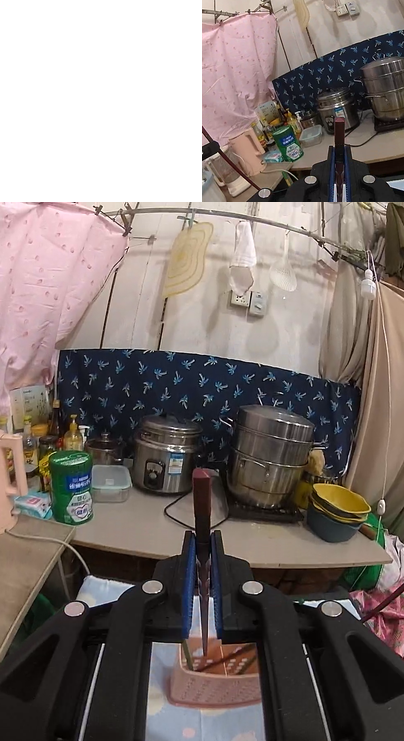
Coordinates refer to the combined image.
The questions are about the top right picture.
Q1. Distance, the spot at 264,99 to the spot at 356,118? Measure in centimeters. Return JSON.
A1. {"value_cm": 80.9}

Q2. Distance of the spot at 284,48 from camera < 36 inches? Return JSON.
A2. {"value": false}

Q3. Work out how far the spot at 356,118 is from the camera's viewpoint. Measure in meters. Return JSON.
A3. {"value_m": 0.912}

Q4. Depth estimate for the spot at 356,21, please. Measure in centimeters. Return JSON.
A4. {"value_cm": 102.5}

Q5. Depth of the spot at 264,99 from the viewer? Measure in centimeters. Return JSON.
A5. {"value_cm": 131.3}

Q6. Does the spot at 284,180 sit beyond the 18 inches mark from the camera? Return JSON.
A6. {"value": true}

